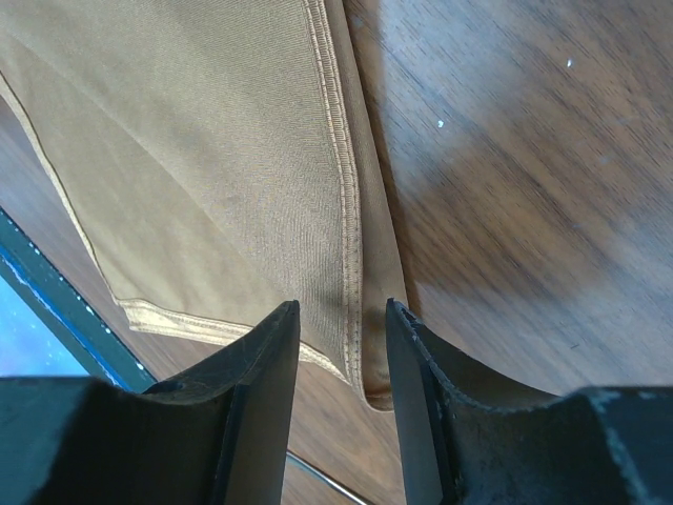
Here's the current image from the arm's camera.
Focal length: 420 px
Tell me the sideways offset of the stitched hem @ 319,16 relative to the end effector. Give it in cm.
left by 0.7

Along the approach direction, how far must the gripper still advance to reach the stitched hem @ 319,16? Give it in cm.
6.1

